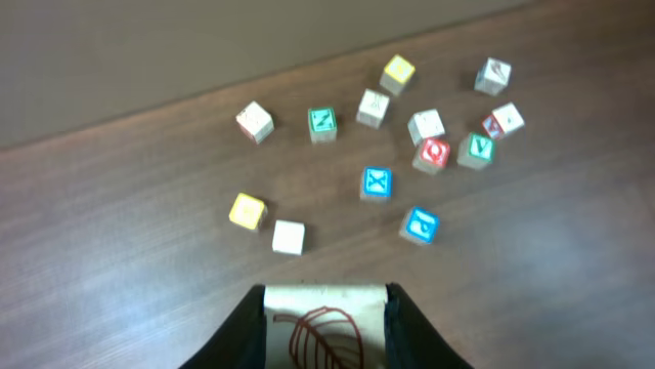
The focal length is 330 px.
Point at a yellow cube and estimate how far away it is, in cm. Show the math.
Pixel: (248, 209)
Edge pixels: (232, 205), (262, 217)
Span in the image = √((262 - 232)² + (217 - 205)²) = 32 px
True span ≈ 3.5 cm
Depth = focal length × true span / span in the image = 330 × 3.5 / 32 = 36.1 cm
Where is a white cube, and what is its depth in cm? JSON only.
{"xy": [289, 238], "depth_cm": 35.1}
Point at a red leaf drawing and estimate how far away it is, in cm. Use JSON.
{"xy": [328, 323], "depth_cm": 7.7}
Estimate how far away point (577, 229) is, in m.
0.396
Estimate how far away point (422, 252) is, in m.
0.382
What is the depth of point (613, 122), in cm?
43.6
